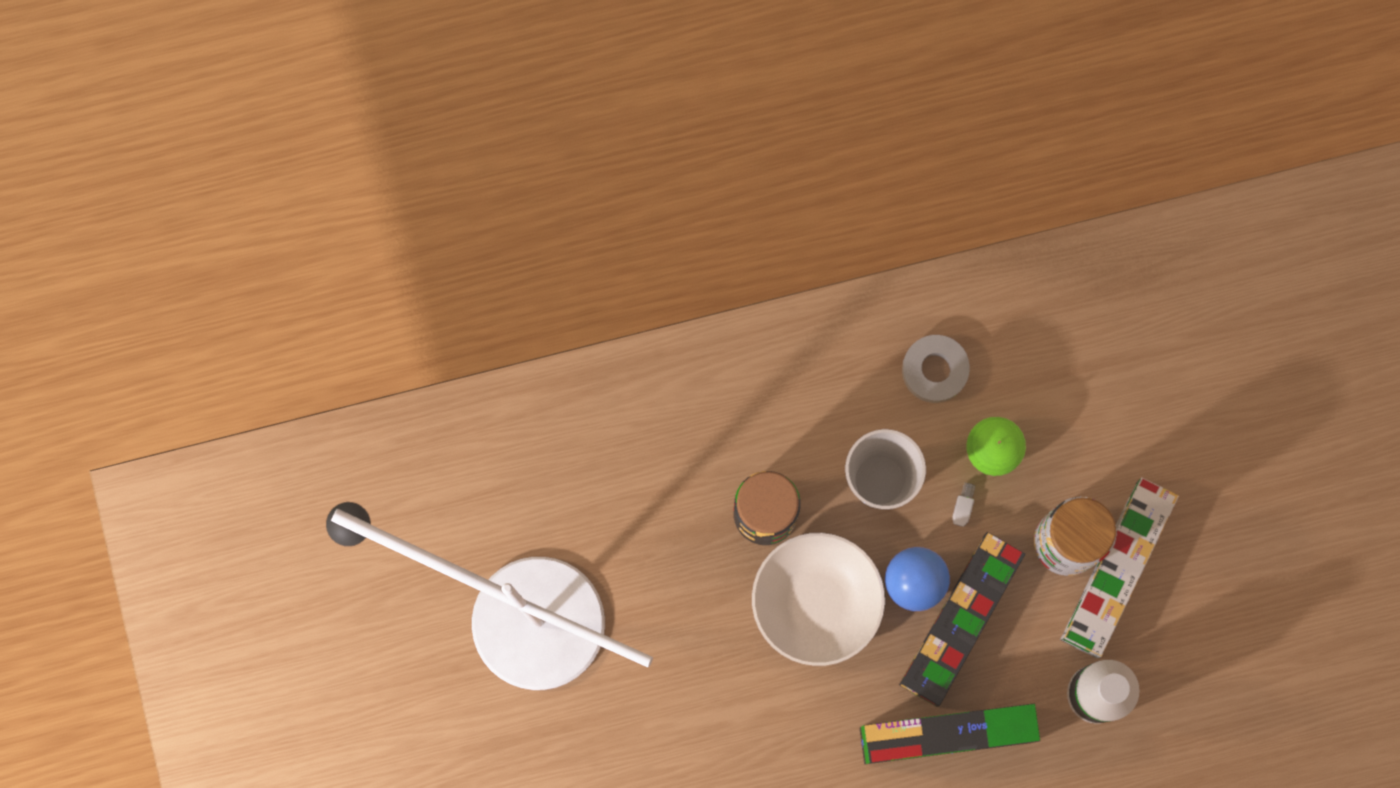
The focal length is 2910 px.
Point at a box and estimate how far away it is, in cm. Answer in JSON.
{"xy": [949, 733], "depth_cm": 296.2}
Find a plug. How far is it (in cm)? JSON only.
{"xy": [964, 505], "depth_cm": 307.3}
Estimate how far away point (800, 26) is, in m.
3.89
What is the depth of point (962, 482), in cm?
308.8
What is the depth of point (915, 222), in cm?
385.6
